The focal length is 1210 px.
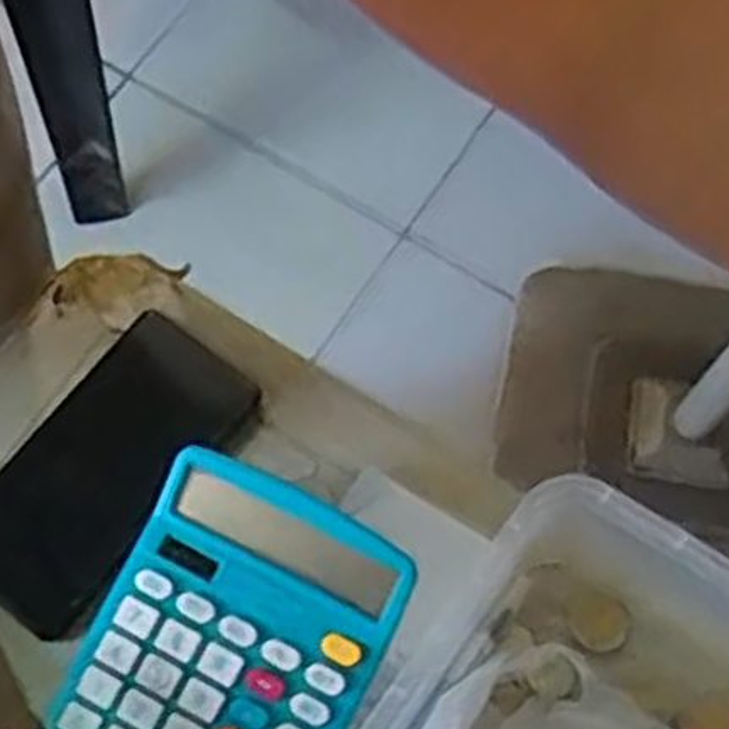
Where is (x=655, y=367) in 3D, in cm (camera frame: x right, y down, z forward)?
(30.0, 0.4, 125.3)

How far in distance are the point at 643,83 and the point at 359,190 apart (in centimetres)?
111.5

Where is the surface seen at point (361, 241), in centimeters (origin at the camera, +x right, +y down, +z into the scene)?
(-0.4, -14.0, 139.1)

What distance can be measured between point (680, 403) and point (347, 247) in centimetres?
41.5

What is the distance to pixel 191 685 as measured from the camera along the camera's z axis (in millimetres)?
504

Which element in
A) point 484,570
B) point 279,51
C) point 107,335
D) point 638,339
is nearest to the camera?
point 484,570

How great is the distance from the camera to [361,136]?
142.3cm

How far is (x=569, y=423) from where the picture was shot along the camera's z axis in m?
1.29

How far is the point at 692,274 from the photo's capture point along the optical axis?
124.2cm

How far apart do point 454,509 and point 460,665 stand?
2.83 inches

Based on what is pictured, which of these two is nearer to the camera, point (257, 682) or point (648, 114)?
point (648, 114)

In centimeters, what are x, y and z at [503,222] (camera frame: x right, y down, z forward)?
(15.4, -15.7, 135.6)

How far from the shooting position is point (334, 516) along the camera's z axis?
501 mm

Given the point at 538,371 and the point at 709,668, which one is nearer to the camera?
the point at 709,668

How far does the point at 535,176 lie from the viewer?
52.94 inches

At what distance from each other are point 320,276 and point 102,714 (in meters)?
0.93

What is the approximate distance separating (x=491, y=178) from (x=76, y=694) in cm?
95.7

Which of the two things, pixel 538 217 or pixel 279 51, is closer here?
pixel 538 217

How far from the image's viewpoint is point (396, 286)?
4.511 feet

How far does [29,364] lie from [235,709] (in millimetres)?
202

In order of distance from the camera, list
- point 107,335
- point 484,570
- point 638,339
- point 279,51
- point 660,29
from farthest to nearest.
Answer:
point 279,51
point 638,339
point 107,335
point 484,570
point 660,29

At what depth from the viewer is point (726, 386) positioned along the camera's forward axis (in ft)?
3.96

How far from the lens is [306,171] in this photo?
4.659 feet
